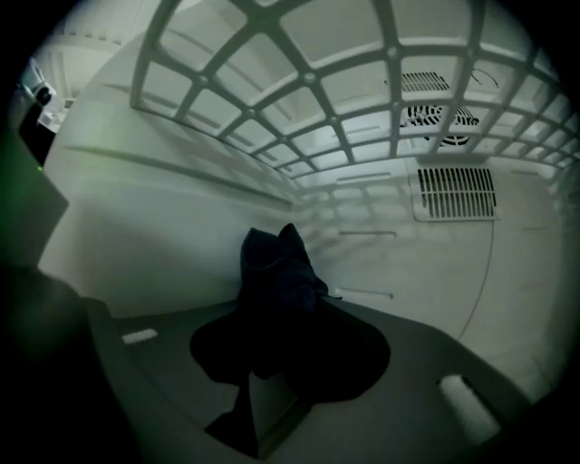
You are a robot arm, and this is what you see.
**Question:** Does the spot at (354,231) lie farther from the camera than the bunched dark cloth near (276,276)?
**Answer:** yes

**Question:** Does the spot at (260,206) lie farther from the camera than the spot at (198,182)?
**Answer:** yes

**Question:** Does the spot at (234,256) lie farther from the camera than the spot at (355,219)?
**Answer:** no

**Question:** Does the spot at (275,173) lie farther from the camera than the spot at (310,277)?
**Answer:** yes

